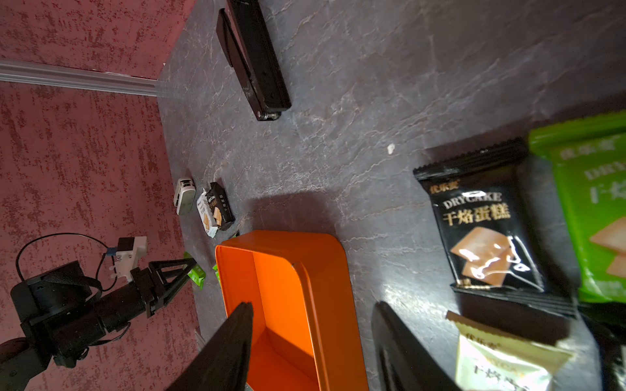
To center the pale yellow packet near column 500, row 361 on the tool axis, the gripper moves 11.1 cm right and 5.2 cm down.
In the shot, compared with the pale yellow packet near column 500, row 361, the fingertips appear higher.
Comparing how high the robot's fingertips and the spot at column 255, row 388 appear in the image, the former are higher.
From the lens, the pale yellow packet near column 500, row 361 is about 12.8 cm away.
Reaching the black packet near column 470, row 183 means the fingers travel 9.0 cm right, 3.6 cm up and 5.1 cm forward.
